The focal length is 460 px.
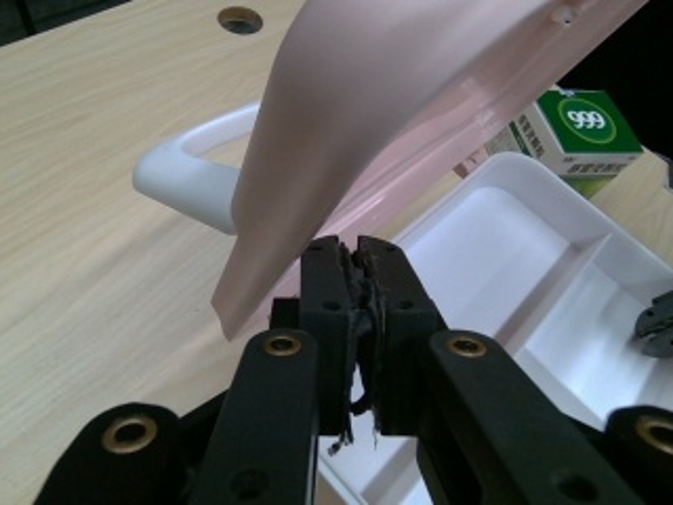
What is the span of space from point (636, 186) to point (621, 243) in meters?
0.293

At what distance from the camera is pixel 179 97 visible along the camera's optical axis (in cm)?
41.6

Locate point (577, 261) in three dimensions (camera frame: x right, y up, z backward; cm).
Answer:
(14.1, -0.6, -27.7)

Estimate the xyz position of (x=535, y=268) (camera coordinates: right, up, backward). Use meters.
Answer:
(0.116, -0.009, -0.274)

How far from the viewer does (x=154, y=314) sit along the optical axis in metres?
0.312

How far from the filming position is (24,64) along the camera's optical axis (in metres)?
0.393

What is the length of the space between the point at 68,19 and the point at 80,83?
1196mm

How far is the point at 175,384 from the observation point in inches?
11.54

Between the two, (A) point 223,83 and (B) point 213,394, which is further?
(A) point 223,83

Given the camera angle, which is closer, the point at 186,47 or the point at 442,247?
the point at 442,247

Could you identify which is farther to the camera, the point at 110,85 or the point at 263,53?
the point at 263,53

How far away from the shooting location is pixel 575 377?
24.5 centimetres

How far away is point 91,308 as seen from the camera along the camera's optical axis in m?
0.304

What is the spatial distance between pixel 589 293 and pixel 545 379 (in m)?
0.067

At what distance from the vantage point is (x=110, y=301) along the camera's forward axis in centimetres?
30.9

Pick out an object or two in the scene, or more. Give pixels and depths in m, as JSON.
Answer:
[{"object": "green carton", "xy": [575, 131], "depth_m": 0.399}]

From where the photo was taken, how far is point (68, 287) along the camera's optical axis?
306 mm

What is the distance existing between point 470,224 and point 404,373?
21.5cm
